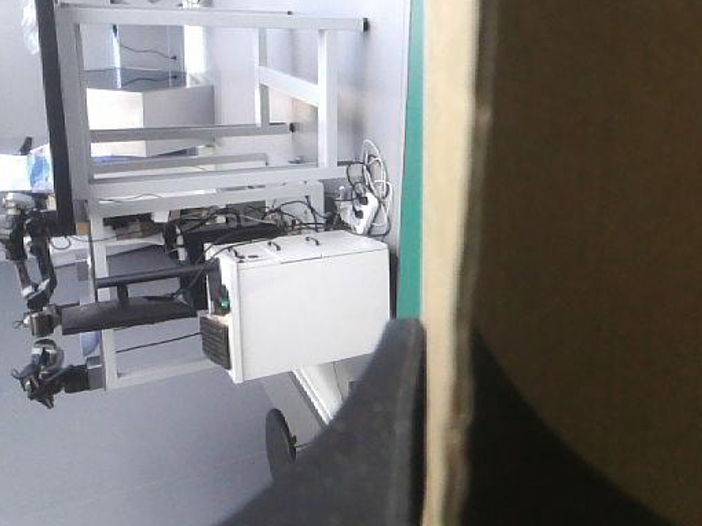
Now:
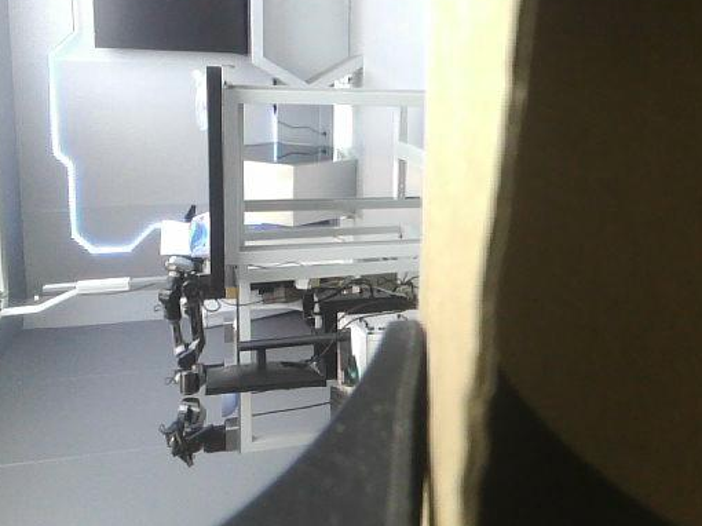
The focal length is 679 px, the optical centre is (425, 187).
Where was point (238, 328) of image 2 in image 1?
[93, 265]
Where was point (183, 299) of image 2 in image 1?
[27, 238]
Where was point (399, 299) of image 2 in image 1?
[269, 226]
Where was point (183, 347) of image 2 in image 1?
[32, 288]
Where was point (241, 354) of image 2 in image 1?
[99, 291]
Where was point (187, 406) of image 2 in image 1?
[42, 349]
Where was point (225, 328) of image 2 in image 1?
[77, 266]
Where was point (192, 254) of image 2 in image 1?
[32, 189]
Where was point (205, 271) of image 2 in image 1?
[50, 208]
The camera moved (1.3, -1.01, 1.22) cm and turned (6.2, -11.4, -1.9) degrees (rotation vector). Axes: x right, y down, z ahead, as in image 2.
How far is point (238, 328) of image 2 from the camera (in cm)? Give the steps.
Same point in image 1: (93, 265)
Lens distortion: small
Without the rotation = (93, 265) rotated by (-6.2, 11.4, 1.9) degrees = (240, 324)
Disparity in y = 324 - 328 = -4 px, too small to triangulate
Estimated depth ≈ 278.3 cm
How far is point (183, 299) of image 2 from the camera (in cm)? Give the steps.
Same point in image 1: (27, 238)
Lens distortion: small
Without the rotation = (27, 238) rotated by (-6.2, 11.4, 1.9) degrees = (186, 295)
Disparity in y = 295 - 299 = -4 px, too small to triangulate
Estimated depth ≈ 267.4 cm
